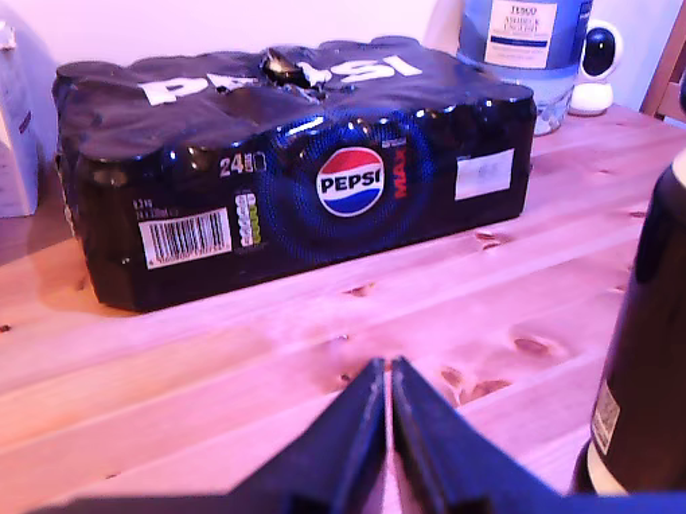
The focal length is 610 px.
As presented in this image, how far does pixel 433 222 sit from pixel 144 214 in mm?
243

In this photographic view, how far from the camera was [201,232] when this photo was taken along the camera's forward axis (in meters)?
0.44

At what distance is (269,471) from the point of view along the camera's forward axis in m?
0.09

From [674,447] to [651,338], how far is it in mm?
31

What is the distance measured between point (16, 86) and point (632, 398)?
560 millimetres

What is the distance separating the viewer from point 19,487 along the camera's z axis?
328 mm

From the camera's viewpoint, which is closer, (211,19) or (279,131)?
(279,131)

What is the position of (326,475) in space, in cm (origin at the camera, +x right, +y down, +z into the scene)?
(-0.2, 3.0, 8.5)

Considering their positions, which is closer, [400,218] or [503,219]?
[400,218]

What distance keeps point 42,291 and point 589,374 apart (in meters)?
0.40

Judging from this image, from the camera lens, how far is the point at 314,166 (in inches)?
18.00

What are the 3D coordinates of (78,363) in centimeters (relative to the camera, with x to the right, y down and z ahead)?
(-17.2, 7.0, 40.7)

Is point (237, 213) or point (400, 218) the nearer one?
point (237, 213)

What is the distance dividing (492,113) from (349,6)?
28.3 cm

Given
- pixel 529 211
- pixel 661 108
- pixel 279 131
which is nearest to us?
pixel 279 131

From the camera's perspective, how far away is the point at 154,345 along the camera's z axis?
422mm

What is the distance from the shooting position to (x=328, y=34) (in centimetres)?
70.8

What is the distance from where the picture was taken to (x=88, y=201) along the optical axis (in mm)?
413

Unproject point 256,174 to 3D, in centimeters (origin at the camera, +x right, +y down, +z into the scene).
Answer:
(-6.2, -6.0, 44.0)

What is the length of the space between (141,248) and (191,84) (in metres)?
0.18

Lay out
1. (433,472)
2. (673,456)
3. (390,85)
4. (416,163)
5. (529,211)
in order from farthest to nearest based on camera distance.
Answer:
(529,211)
(390,85)
(416,163)
(673,456)
(433,472)

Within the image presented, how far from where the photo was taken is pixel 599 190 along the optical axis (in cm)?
63.1

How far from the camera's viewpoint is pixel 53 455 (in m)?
0.34
